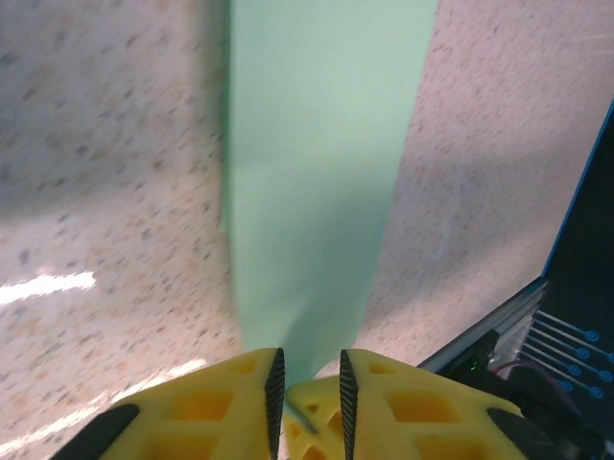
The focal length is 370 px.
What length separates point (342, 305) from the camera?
0.232m

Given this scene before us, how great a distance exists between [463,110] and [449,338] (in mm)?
257

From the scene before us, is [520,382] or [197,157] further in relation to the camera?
[520,382]

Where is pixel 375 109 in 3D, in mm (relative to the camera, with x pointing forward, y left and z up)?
(188, -35, 60)

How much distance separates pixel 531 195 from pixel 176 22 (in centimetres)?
41.5

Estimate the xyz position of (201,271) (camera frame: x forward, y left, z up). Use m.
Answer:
(0.153, 0.043, -0.017)

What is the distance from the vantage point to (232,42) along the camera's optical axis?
127mm

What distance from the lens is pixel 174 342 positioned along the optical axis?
15.7cm

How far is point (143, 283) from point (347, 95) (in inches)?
4.66

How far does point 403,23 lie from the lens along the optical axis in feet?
0.585

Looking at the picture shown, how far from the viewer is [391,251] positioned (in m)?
0.250

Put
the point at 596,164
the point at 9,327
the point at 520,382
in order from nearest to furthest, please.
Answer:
the point at 9,327
the point at 520,382
the point at 596,164

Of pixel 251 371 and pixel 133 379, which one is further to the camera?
pixel 133 379

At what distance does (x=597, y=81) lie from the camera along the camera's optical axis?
42.0 centimetres

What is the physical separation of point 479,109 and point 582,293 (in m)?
0.532

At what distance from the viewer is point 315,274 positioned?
0.203 metres

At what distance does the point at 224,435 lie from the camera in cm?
5.6
